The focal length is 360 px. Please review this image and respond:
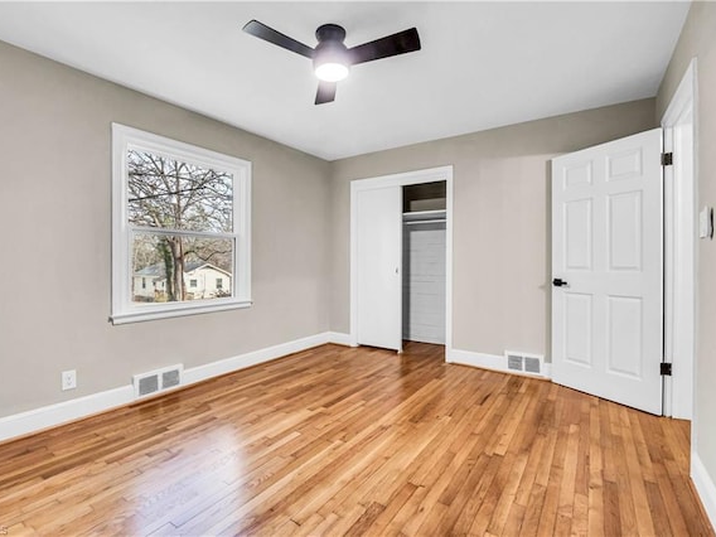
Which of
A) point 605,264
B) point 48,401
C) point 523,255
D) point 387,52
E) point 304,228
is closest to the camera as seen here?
point 387,52

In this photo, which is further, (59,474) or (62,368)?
(62,368)

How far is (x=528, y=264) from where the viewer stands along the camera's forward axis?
11.8 feet

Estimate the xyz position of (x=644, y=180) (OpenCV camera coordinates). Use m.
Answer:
(2.17, -0.66, 2.73)

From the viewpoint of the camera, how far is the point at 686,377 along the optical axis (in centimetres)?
255

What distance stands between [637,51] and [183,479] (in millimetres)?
3754

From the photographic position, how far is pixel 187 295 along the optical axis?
11.0 feet

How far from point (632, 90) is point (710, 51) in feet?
4.66

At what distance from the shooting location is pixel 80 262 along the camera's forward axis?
2.60 m

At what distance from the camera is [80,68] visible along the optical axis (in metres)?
2.58

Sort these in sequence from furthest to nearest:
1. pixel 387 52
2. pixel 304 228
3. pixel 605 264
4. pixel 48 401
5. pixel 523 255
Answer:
1. pixel 304 228
2. pixel 523 255
3. pixel 605 264
4. pixel 48 401
5. pixel 387 52

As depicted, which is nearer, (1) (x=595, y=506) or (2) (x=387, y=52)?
(1) (x=595, y=506)

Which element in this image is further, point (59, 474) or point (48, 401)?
point (48, 401)

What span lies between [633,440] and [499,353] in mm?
1495

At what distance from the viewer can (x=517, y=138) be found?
3638mm

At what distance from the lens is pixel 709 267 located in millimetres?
1681

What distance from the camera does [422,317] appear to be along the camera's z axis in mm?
5093

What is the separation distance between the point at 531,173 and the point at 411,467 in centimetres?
293

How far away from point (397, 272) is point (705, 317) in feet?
9.94

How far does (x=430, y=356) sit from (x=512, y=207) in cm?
193

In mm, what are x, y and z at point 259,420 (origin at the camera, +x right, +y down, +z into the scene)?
(-700, 1074, 2552)

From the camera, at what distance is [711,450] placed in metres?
1.61

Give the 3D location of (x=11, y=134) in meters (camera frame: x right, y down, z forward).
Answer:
(-2.20, -0.86, 2.29)
